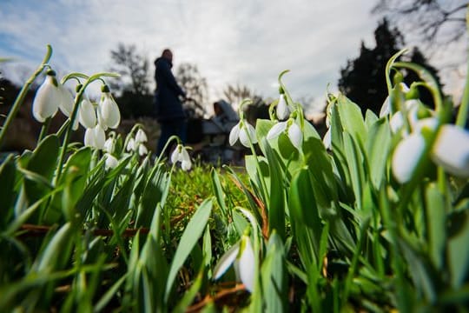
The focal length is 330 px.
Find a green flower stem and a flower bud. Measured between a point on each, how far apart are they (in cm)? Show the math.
Green flower stem: pixel (73, 120), depth ≈ 18.4 cm
Flower bud: pixel (46, 99), depth ≈ 18.8 cm
Difference in the image plane ≈ 2.1 cm
Depth difference = 18.8 - 18.4 = 0.4 cm
Total distance = sqrt(difference in the image plane^2 + depth difference^2) = sqrt(2.1^2 + 0.4^2) = 2.1 cm
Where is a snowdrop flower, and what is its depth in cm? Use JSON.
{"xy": [240, 262], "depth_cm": 14.4}
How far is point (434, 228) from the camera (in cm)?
11.7
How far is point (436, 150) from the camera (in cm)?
11.3
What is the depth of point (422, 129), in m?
0.12
